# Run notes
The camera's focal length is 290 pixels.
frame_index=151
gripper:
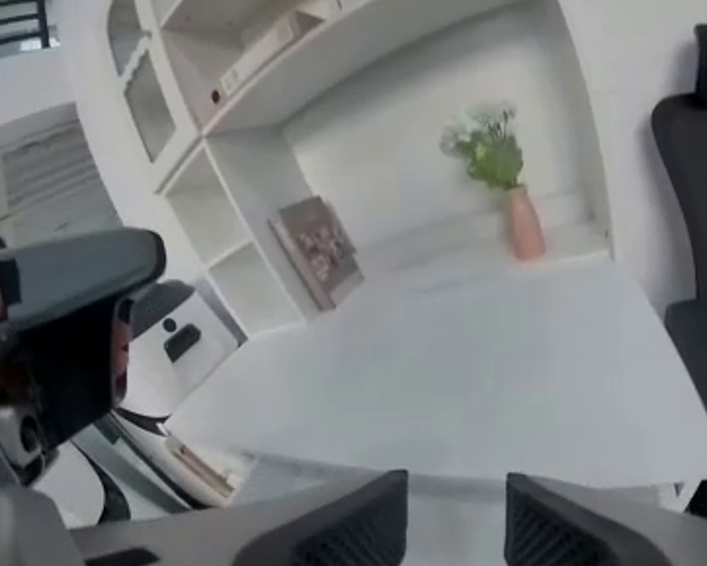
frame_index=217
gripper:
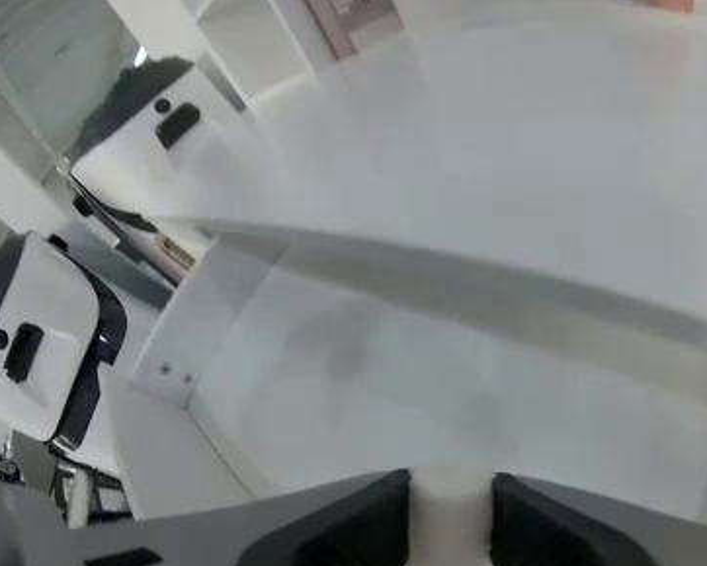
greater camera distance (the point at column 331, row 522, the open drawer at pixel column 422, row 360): The open drawer at pixel column 422, row 360.
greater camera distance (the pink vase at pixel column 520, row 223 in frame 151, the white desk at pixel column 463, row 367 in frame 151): The pink vase.
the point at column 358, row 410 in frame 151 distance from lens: 366 mm.
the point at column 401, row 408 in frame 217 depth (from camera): 198 mm.
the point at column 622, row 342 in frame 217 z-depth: 130 mm.
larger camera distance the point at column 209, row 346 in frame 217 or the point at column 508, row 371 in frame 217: The point at column 209, row 346 in frame 217.
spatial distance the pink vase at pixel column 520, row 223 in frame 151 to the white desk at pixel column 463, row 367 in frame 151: 307 mm.
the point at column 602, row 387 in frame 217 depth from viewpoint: 124 mm.
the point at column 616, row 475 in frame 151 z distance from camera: 122 mm.
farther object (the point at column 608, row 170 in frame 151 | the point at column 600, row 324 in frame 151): The point at column 608, row 170 in frame 151.
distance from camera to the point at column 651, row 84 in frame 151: 342 mm.
